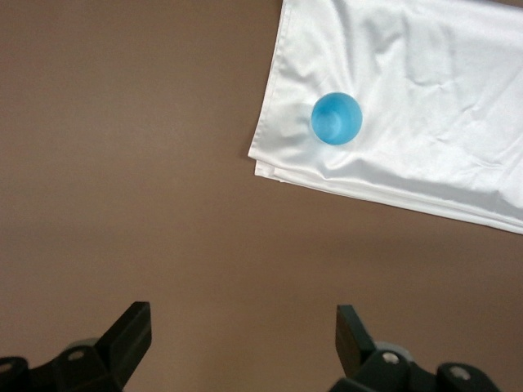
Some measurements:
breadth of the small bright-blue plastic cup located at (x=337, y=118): 7.2 centimeters
